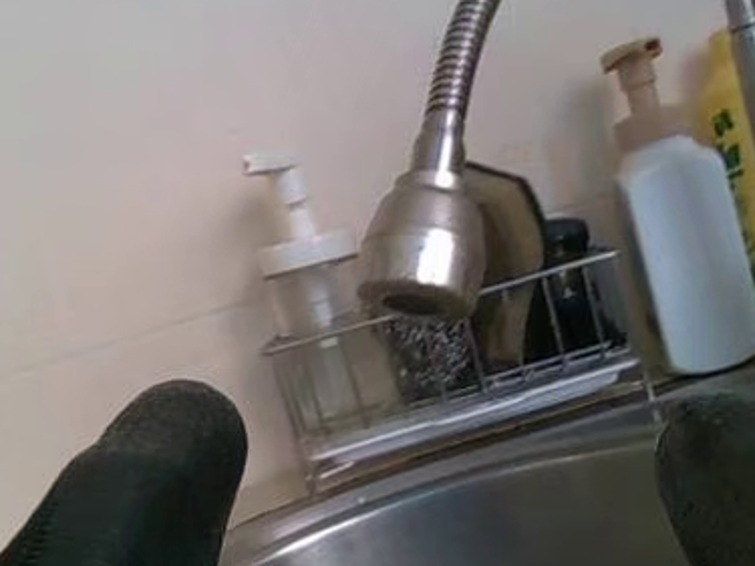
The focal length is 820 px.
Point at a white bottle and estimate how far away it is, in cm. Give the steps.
Pixel: (689, 264)
Endpoints: (634, 43), (716, 371)
Size in the image = sqrt((716 - 634)**2 + (371 - 43)**2) = 338 px
Actual size ~ 18.7 cm
Distance = focal length * actual size / size in the image = 820 * 18.7 / 338 = 45.4 cm
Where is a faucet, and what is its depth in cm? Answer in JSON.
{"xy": [421, 250], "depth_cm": 25.2}
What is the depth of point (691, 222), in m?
0.45
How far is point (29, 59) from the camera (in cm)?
49.3
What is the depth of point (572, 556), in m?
0.42
